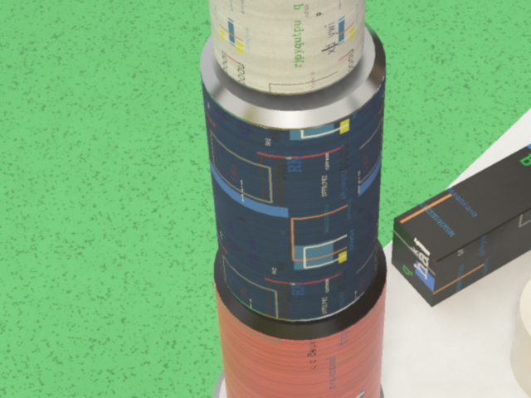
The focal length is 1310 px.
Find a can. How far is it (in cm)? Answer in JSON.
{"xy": [297, 186], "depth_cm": 46.8}
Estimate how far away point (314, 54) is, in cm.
43.1
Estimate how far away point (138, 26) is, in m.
1.941
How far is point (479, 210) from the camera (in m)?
0.705
